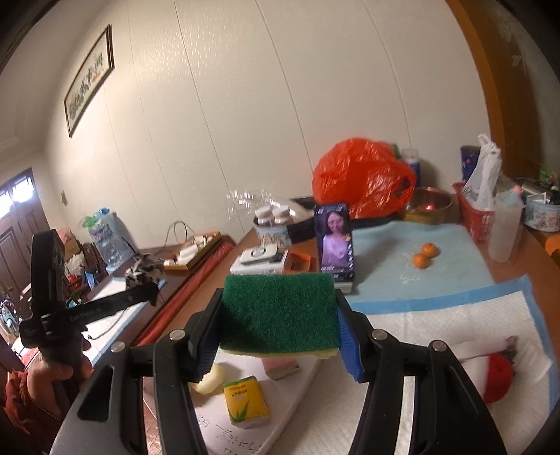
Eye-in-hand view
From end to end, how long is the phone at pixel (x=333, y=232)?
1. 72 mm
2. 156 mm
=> 2
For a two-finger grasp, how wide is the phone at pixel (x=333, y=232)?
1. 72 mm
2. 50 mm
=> 1
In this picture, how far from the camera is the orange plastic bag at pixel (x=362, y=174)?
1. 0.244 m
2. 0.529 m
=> 2
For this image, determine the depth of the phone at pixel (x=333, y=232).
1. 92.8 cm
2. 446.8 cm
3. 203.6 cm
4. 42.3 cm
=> 4
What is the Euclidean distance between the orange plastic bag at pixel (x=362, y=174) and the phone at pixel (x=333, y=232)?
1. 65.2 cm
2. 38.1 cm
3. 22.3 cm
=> 3
